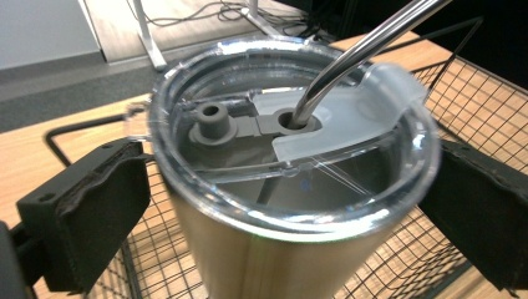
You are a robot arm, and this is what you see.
Q1. Say whether the surface at (194, 43) is located less than 3 feet from the camera that shot this.
A1. No

Q2. Find the distance between the surface at (512, 119) and the camera. Use feet. No need to be exact.
A2. By my estimate, the surface at (512, 119) is 1 foot from the camera.

Q3. please estimate depth for the surface at (143, 45)
Use feet. No need to be exact.
A3. The surface at (143, 45) sits 5 feet from the camera.

Q4. Of the surface at (217, 14) and the surface at (75, 36), which has the smaller depth?
A4. Between the surface at (217, 14) and the surface at (75, 36), the one that comes first in depth is the surface at (75, 36).

Q5. Can you tell how far the surface at (43, 80) is from the camera (feet)? No need to be exact.
A5. The surface at (43, 80) appears at a camera distance of 5 feet.

